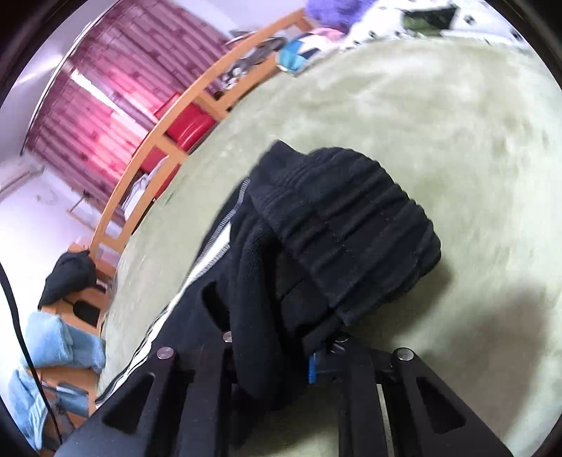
- further back: the spot at pixel (184, 83) or the spot at pixel (381, 286): the spot at pixel (184, 83)
- further back: the spot at pixel (120, 123) or the spot at pixel (405, 230): the spot at pixel (120, 123)
- further back: the spot at pixel (424, 98) or the ribbed waistband @ (344, 225): the spot at pixel (424, 98)
- further back: the spot at pixel (272, 118) or the spot at pixel (400, 200): the spot at pixel (272, 118)
- dist the spot at pixel (381, 286) to the ribbed waistband @ (344, 225): 0.029 m
- Euclidean distance the spot at pixel (272, 118) to the spot at pixel (424, 98): 0.360 m
